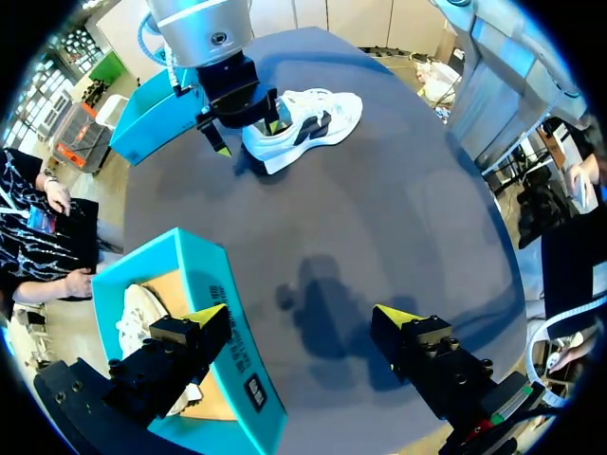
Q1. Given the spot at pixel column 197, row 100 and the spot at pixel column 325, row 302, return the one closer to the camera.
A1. The spot at pixel column 325, row 302

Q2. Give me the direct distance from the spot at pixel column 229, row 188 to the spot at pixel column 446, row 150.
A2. 52.9 cm

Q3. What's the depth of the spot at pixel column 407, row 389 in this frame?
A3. 25.6 cm

